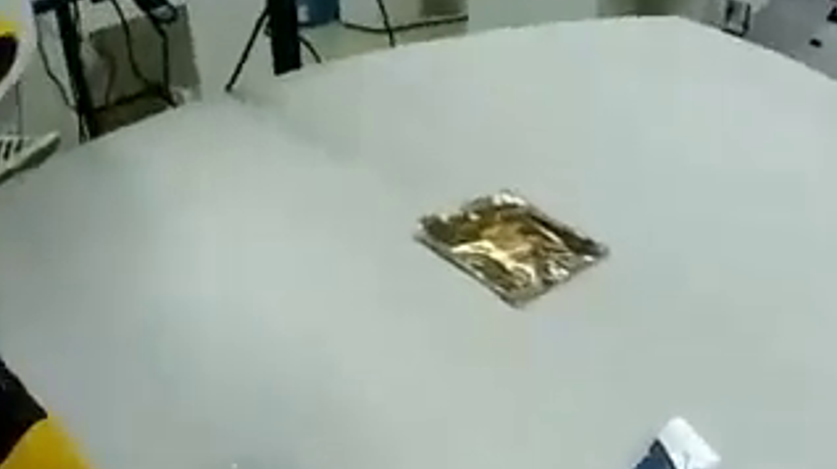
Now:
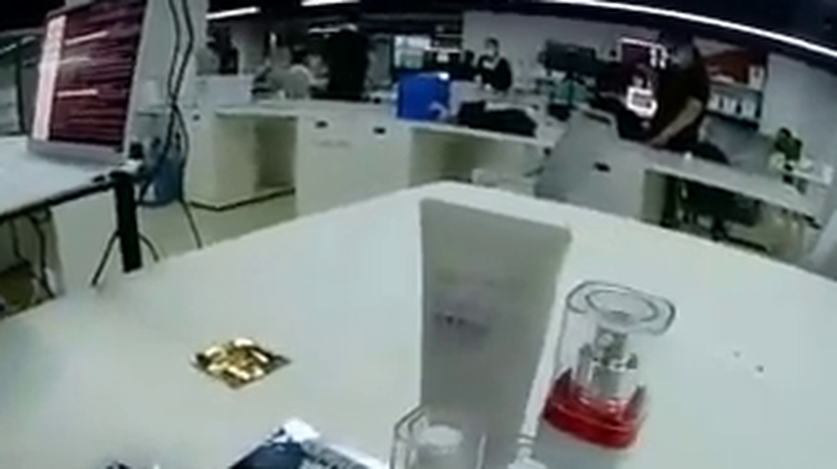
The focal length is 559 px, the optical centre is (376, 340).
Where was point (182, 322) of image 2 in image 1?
[389, 152]
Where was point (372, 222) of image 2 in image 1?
[623, 45]
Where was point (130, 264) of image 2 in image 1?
[284, 65]
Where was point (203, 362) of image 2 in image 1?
[441, 236]
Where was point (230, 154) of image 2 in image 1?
out of view
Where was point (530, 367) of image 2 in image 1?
out of view
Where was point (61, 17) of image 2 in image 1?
out of view
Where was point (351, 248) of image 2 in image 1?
[616, 72]
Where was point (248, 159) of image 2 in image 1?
out of view
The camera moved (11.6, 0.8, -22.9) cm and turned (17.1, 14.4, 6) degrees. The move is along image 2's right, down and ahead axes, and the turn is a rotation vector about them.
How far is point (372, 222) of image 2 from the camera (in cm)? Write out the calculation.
Match in image 1: (623, 45)
Lens distortion: too large to triangulate
Estimated depth ≈ 91.4 cm
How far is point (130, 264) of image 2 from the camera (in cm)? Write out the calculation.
Match in image 1: (284, 65)
Lens distortion: too large to triangulate
Estimated depth ≈ 85.6 cm
